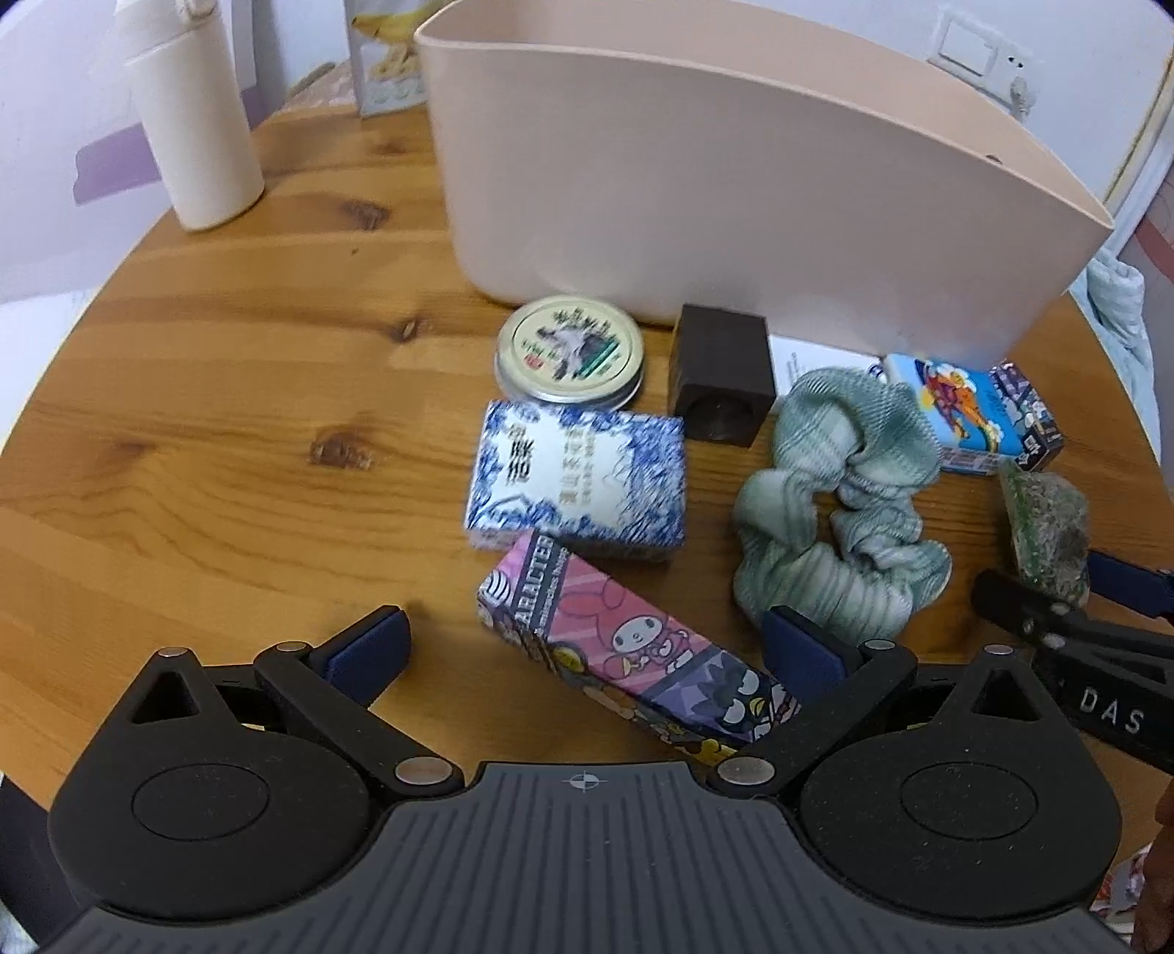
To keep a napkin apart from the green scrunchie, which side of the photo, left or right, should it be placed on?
Left
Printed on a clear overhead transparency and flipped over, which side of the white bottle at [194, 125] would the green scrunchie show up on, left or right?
Left
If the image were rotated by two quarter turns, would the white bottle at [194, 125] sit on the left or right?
Right
